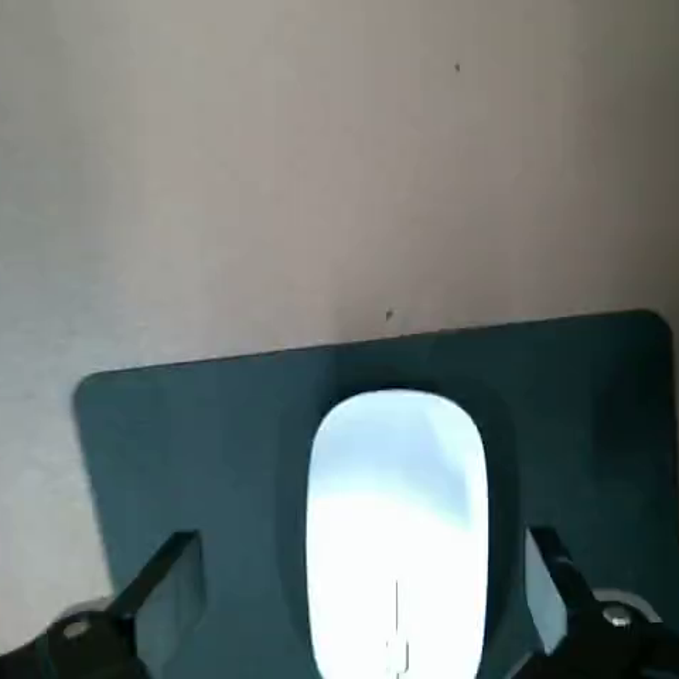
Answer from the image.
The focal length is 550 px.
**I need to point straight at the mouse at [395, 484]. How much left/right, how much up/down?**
right: 0.3 inches, then up: 0.3 inches

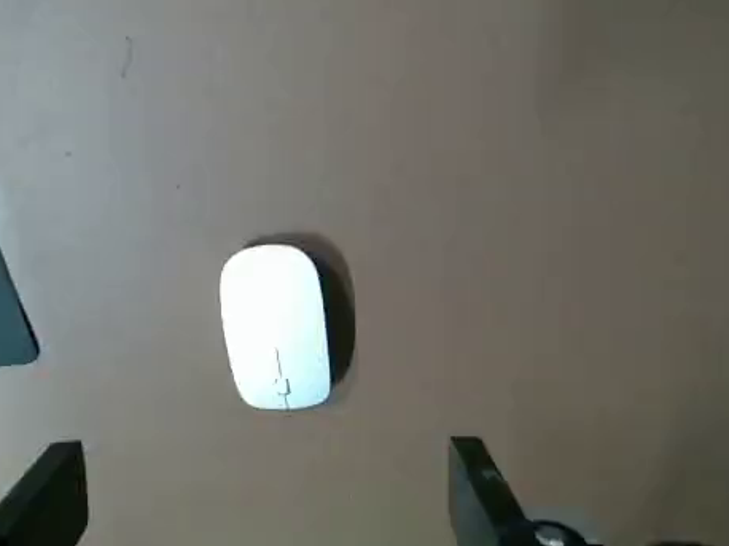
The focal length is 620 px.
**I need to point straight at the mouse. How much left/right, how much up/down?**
left: 0.5 inches, then up: 0.1 inches

